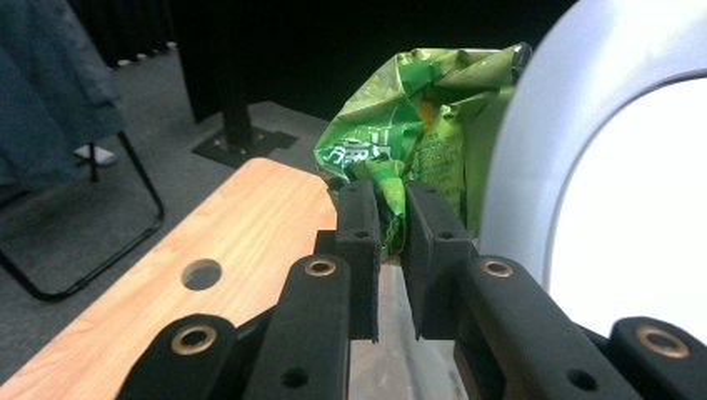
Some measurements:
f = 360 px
- How far is the spot at pixel (147, 317) to the crumpled green wrapper @ (407, 125) (cm)?
- Looks like 41.8 cm.
- Compare the depth of the spot at pixel (516, 225) and the crumpled green wrapper @ (407, 125). Which is farther?
- Probably the crumpled green wrapper @ (407, 125).
- Looking at this photo, is the spot at pixel (152, 304) or the spot at pixel (170, 147) farther from where the picture was taken?
- The spot at pixel (170, 147), by depth.
- Find the depth of the spot at pixel (229, 214). Report lengths in cm.
- Approximately 55.0 cm.
- Which is the more faraway one, the spot at pixel (147, 317) or the spot at pixel (357, 54)?
- the spot at pixel (357, 54)
